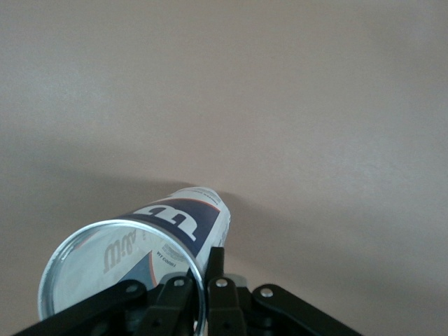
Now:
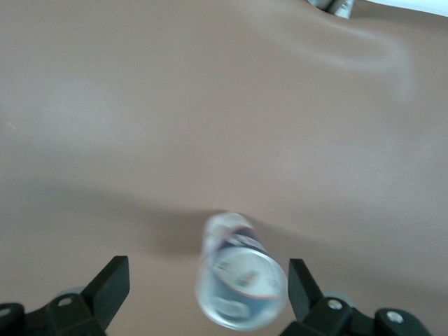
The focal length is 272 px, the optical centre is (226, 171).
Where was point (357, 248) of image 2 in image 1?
[347, 233]
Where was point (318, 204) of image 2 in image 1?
[300, 173]
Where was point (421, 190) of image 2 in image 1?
[432, 162]
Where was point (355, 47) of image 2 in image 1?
out of view
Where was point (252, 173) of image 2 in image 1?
[214, 130]
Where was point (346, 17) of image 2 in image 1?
out of view
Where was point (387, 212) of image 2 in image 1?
[388, 188]
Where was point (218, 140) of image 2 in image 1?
[171, 84]
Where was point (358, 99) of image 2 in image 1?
[356, 38]
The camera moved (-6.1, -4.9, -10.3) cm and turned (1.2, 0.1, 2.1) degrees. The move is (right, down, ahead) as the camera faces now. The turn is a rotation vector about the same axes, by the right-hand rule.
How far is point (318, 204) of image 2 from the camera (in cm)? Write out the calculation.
In image 1: (300, 173)
Lens distortion: small
Without the rotation = (300, 173) rotated by (-1.2, -0.1, -2.1) degrees = (300, 176)
Shift in y = 176 − 204 = -28 px
Pixels from centre = 176 − 171 = 5 px
Depth = (focal length × move down − pixels from centre × move ahead) ÷ shift = (272 × (-4.9) − 5 × (-10.3)) ÷ (-28) = (-1332.8 − (-51.5)) ÷ (-28) = -1281.3 ÷ (-28) = 45.8 cm
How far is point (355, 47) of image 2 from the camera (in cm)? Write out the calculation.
In image 1: out of view, so can't triangulate
Depth by eye ≈ 45.3 cm
